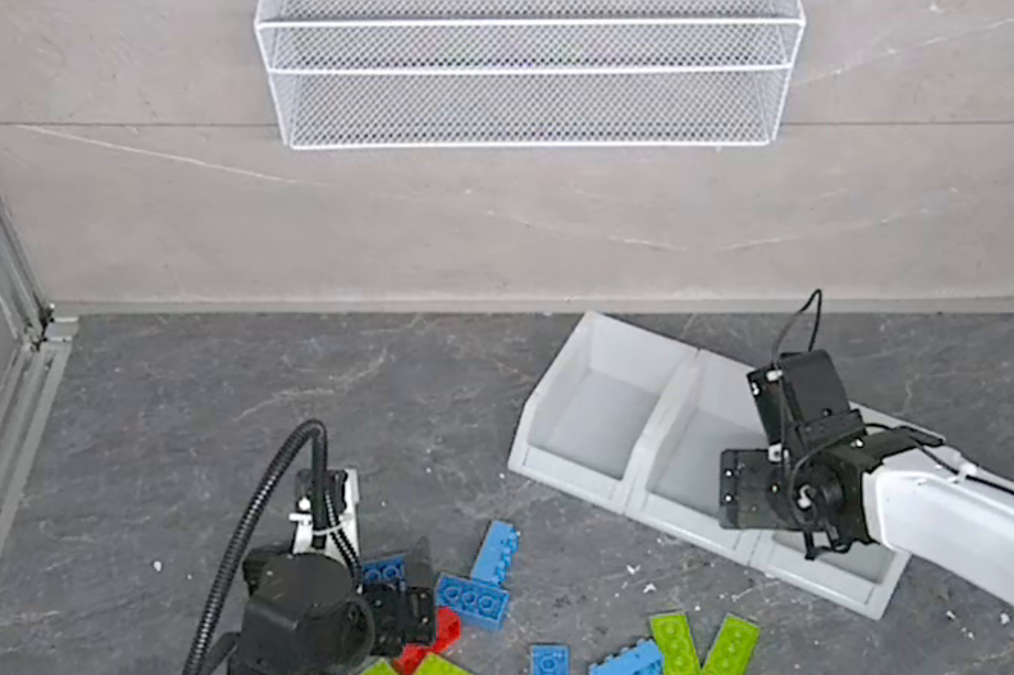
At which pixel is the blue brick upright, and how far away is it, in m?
(494, 563), 0.992 m
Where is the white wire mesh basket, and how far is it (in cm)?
(702, 61), 89.9 cm
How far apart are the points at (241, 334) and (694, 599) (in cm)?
56.6
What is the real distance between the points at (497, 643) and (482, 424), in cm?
25.0
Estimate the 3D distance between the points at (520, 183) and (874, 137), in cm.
35.6
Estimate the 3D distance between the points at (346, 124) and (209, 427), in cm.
35.3
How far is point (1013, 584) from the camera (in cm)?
60.6
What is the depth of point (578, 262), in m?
1.23
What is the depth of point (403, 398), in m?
1.16
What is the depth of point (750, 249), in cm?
121.3
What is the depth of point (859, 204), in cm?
116.1
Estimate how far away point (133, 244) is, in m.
1.21
